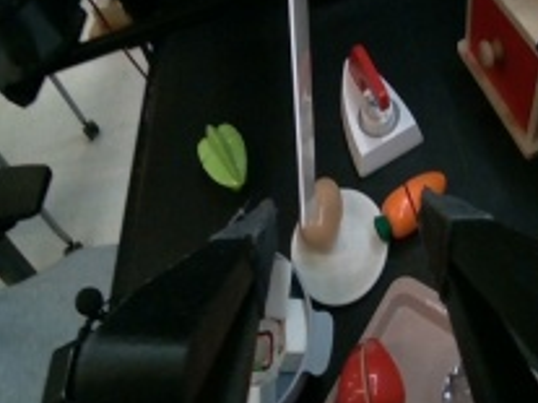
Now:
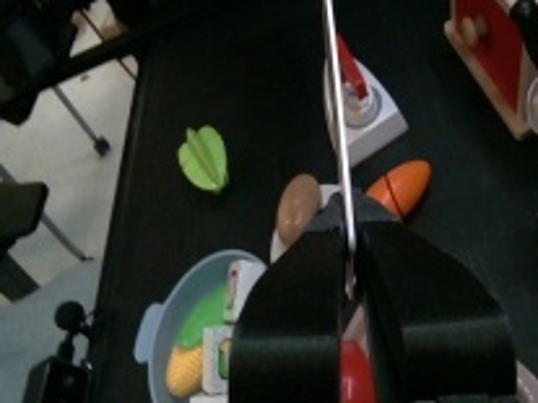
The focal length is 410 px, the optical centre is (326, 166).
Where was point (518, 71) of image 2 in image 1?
[532, 96]
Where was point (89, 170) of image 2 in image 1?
[78, 153]
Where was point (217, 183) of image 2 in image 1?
[237, 180]
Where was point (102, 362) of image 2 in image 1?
hidden
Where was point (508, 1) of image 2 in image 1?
[528, 31]
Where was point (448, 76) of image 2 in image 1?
[460, 93]
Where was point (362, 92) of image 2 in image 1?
[385, 103]
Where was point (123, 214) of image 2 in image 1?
[138, 204]
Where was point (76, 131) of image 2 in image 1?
[65, 113]
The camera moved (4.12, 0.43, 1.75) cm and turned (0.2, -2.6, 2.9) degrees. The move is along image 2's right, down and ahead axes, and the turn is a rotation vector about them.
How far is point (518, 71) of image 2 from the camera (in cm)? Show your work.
Same point in image 1: (532, 96)
Lens distortion: small, but non-square pixels can throw off triangulation
Depth ≈ 36.6 cm
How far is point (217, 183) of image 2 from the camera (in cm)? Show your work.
Same point in image 1: (237, 180)
Lens distortion: small
Corrected for the turn = (237, 180) rotated by (-0.2, 2.6, -2.9) degrees = (257, 185)
Shift in x = 257 - 217 = 40 px
Pixels from centre = 257 - 326 = -69 px
Depth = (focal length × move right - pixels from centre × move ahead) / shift = (410 × 4.12 - (-69) × 1.75) / 40 = (1689.2 - (-120.75)) / 40 = 1809.95 / 40 = 45.2 cm
